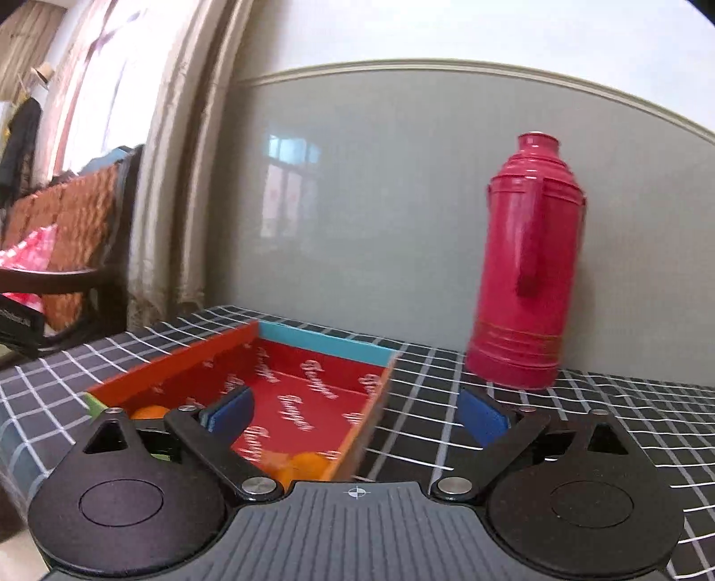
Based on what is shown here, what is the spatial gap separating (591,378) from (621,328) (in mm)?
123

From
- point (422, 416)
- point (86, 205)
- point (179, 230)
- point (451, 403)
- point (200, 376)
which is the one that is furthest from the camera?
point (86, 205)

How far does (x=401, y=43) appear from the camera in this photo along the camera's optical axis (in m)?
0.53

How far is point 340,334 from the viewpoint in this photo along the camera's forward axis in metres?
0.58

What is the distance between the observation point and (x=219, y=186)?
705 mm

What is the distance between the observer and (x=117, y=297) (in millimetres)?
659

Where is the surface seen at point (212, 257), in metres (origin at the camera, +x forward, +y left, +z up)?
(0.730, 0.341, 0.121)

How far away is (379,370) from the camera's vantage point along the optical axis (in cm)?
34.8

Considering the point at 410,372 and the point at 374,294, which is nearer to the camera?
the point at 410,372

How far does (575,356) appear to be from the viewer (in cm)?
50.5

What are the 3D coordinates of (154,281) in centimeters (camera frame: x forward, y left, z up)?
(59.9, 41.9, 5.7)

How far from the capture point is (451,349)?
0.58 m

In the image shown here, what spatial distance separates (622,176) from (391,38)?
1.783ft

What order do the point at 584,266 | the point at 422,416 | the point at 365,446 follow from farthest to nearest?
1. the point at 584,266
2. the point at 422,416
3. the point at 365,446

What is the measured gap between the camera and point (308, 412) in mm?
305

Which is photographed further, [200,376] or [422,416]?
[422,416]

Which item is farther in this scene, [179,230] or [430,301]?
[179,230]

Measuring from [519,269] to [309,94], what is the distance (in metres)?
0.57

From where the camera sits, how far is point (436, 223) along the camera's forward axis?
56.4 cm

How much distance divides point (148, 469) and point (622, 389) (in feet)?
1.96

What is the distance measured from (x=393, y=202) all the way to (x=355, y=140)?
0.498 feet

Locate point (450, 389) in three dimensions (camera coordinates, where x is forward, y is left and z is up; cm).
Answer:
(40.2, -11.8, -10.1)

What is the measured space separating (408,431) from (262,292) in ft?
1.62
